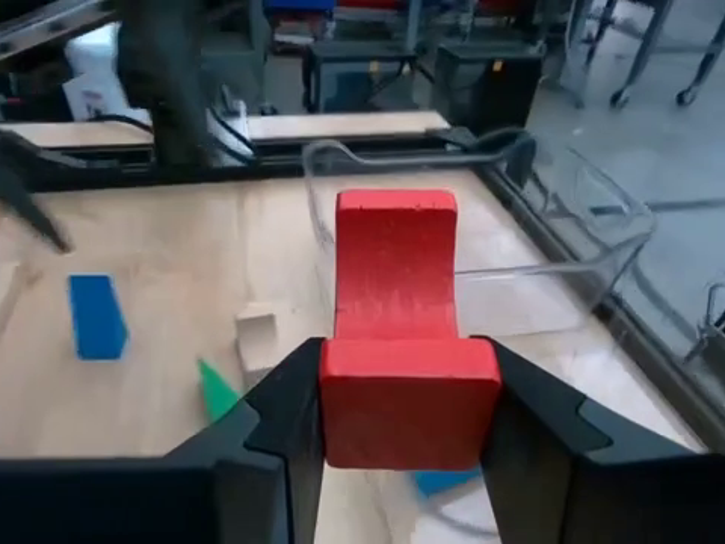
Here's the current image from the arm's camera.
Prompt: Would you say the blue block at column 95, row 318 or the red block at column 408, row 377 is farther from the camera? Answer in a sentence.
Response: Comparing the blue block at column 95, row 318 with the red block at column 408, row 377, the object at greater depth is the blue block.

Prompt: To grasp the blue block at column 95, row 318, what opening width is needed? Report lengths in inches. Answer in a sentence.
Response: The span of the blue block at column 95, row 318 from edge to edge is 1.3 inches.

